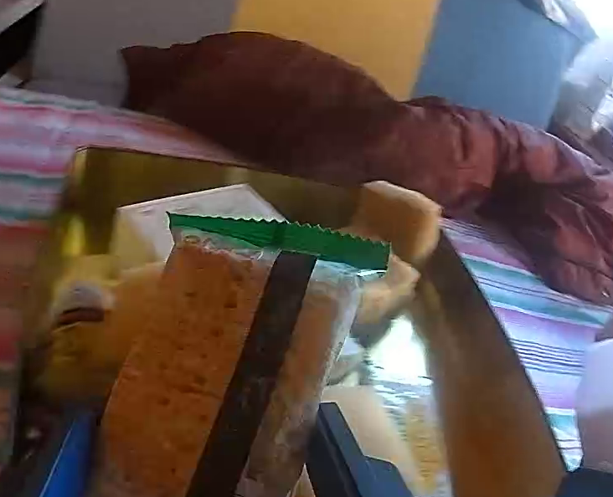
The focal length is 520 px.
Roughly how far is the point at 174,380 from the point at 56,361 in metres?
0.112

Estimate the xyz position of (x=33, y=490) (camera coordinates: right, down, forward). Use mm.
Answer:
(-46, 43, 73)

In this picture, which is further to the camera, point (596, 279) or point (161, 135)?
point (596, 279)

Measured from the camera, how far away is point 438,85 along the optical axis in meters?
1.005

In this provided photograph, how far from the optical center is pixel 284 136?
0.442 metres

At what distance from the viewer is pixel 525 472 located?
260mm

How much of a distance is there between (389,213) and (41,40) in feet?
2.745

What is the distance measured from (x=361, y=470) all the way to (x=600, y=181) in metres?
0.616

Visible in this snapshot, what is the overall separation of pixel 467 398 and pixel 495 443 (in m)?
0.038

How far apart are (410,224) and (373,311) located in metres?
0.077

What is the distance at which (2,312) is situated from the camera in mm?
249

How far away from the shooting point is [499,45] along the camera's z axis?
3.260ft

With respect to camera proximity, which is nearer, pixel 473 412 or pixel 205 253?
pixel 205 253

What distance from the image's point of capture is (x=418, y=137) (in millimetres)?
437

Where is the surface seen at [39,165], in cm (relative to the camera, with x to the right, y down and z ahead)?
(-20.4, -6.8, 35.8)

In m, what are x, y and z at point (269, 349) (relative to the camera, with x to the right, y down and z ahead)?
(-0.008, 0.023, 0.118)

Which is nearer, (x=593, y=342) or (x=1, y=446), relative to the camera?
(x=1, y=446)

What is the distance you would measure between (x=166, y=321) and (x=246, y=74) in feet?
1.282

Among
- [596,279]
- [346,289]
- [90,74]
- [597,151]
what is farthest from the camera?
[597,151]

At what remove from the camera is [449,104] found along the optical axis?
481mm

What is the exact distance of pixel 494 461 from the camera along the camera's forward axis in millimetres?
285

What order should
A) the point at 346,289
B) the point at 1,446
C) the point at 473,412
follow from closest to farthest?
the point at 346,289
the point at 1,446
the point at 473,412

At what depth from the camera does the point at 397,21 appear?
93.7 cm
